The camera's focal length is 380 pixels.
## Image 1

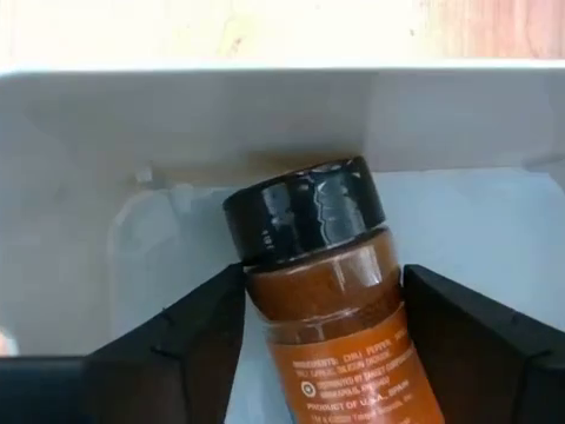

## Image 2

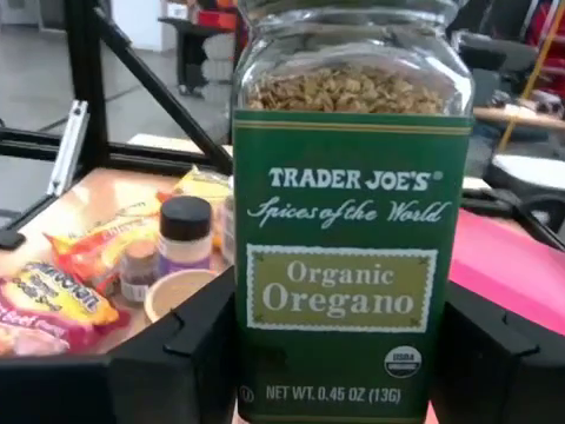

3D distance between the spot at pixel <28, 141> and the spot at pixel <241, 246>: 74.0 centimeters
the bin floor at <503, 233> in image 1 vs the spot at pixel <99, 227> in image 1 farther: the bin floor at <503, 233> in image 1
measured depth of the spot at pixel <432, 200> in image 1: 14.5 centimeters
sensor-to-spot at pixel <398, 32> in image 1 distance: 14.6 centimeters
